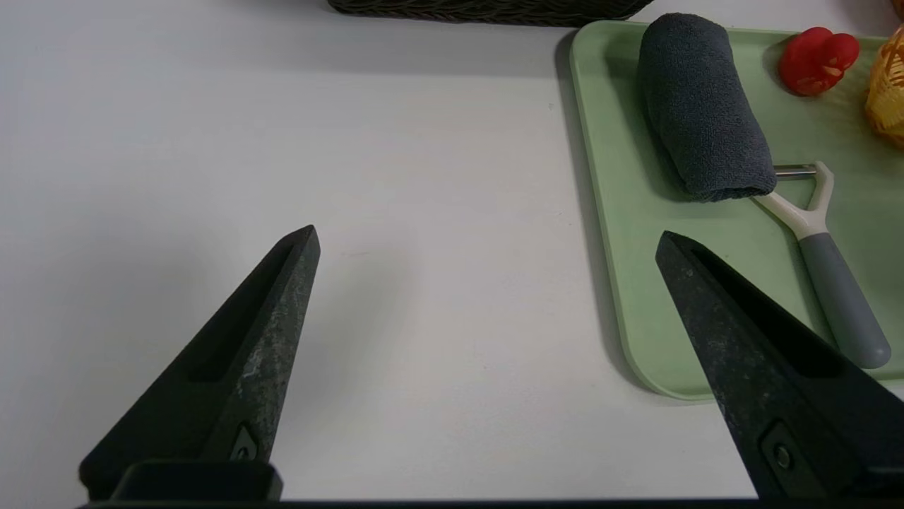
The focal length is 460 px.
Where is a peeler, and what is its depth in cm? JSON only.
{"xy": [858, 334], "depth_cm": 26.6}
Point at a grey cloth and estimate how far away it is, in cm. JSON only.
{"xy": [704, 124], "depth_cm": 27.7}
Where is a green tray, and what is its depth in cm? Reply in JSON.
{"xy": [814, 128], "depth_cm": 34.4}
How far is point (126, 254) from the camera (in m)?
0.247
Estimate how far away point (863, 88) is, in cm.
36.5
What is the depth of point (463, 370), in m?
0.251
